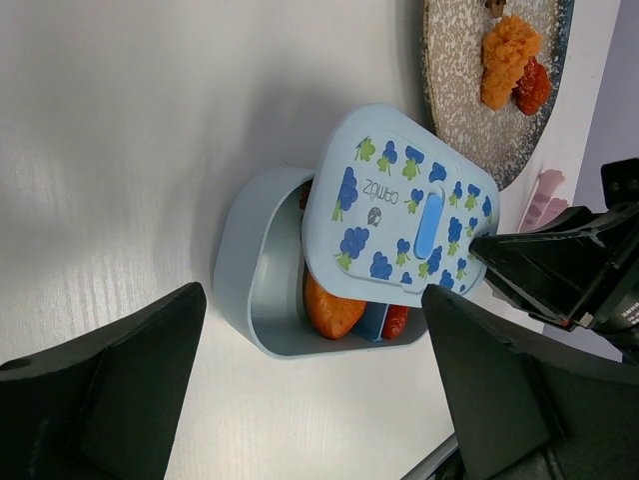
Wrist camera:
Which is the closer of the two, the point at [200, 200] or the point at [64, 139]? point at [64, 139]
distance from the point at [617, 310] to the point at [284, 295]? Give it in centimeters. No need to be exact. Leave out the unit. 24
Give me the range from the camera to the point at [384, 203]. Give it in centimeters. No need to be exact. Leave out the unit. 21
